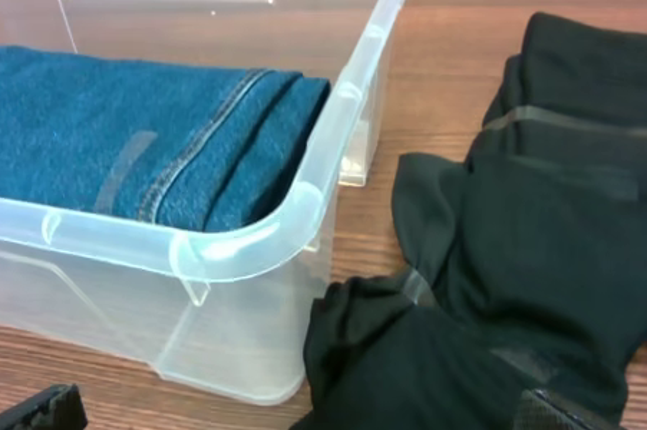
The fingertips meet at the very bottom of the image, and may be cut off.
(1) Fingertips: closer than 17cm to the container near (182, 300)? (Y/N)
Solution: Y
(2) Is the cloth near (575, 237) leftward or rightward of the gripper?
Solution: right
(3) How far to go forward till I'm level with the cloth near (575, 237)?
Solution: 12.3cm
